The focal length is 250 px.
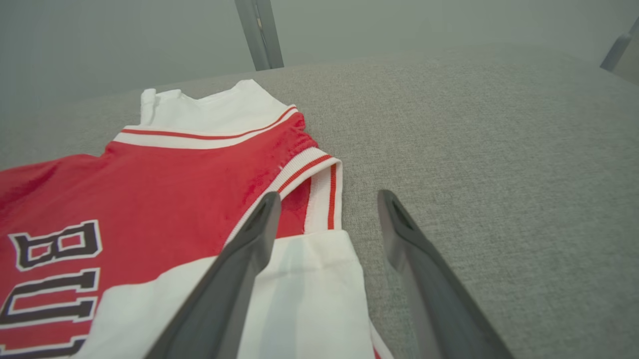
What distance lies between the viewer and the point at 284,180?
0.477 ft

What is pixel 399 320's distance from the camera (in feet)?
0.357

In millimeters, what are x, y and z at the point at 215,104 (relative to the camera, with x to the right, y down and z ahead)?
(-102, -75, 245)

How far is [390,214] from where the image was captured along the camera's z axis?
0.288 ft

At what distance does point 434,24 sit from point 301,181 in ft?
2.119

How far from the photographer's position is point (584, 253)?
0.120 metres

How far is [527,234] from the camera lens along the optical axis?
129 millimetres

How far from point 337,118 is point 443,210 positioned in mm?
116

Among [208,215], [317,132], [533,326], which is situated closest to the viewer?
[533,326]

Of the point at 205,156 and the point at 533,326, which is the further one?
the point at 205,156

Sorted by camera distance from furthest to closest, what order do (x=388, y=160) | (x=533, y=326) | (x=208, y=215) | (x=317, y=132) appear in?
(x=317, y=132), (x=388, y=160), (x=208, y=215), (x=533, y=326)

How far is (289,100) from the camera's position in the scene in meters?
0.246

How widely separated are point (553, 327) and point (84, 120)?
0.440 m

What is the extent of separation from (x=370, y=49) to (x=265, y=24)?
0.859 ft

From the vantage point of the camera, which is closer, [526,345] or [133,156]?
[526,345]

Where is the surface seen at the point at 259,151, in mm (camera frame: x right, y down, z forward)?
(-41, -19, 172)

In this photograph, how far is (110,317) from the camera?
0.370ft

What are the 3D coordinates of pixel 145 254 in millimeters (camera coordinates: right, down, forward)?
(-98, 43, 137)

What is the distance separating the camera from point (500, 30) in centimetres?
59.4

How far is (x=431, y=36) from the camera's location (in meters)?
0.600

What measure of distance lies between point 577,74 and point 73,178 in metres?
0.471

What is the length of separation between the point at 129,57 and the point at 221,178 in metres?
0.655
